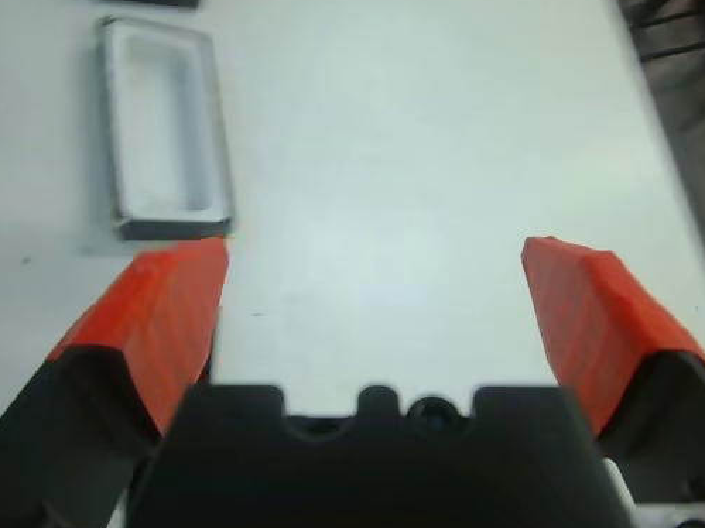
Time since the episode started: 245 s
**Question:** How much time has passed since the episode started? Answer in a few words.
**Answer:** 245 s

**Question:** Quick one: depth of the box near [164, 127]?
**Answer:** Close to 8.5 inches.

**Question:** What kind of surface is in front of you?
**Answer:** It is a smooth, plain white surface, like a tabletop.

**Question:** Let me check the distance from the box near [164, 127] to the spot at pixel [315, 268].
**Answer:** Somewhere around 4.1 inches.

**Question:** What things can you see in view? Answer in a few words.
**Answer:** Gripper fingers, a shallow rectangular tray-like box, a white surface

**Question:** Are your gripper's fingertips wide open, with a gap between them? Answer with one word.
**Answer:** Yes

